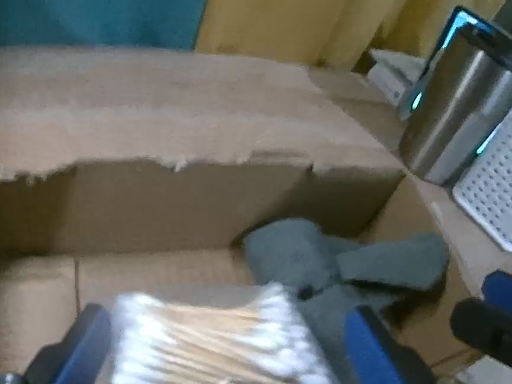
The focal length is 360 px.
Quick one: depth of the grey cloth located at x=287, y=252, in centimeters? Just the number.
18.9
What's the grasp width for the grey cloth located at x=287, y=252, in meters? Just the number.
0.045
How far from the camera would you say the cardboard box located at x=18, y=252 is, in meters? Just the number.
0.174
